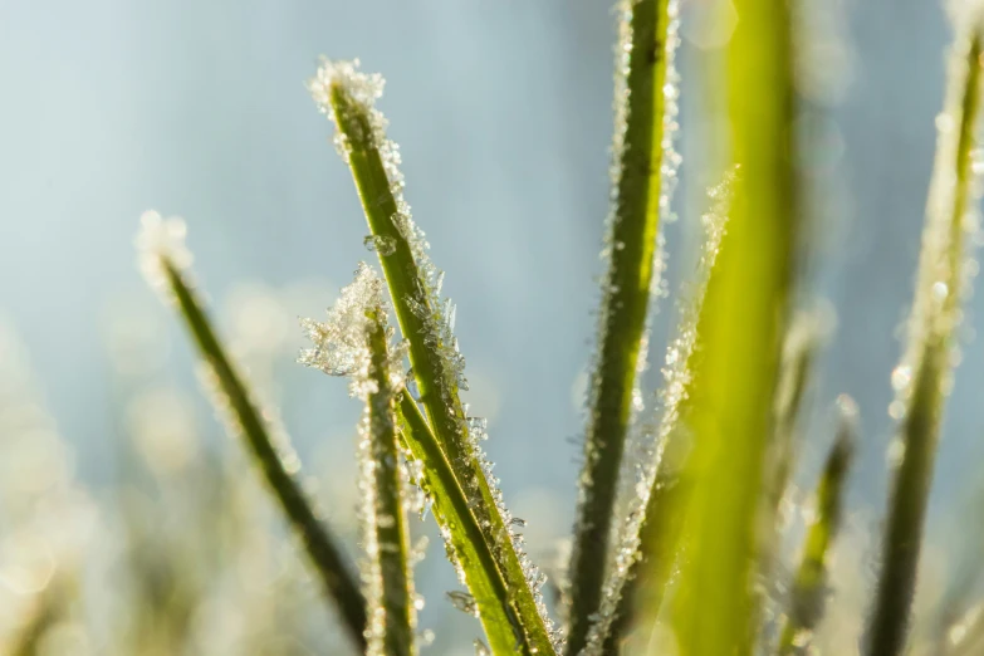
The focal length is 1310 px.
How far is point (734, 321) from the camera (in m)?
0.05
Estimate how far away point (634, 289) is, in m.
0.08
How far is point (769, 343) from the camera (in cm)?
5.1
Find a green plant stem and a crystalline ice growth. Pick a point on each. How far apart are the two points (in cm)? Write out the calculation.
Green plant stem: at (435, 358), depth ≈ 7.9 cm
Crystalline ice growth: at (351, 334), depth ≈ 8.2 cm
Offset across the image ≈ 0.6 cm
Depth offset = 8.2 − 7.9 = 0.3 cm
Total distance = √(offset across the image² + depth offset²) = √(0.6² + 0.3²) = 0.7 cm
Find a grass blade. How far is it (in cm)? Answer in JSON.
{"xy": [664, 475], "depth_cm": 7.6}
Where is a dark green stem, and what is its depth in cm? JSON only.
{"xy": [274, 464], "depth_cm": 8.2}
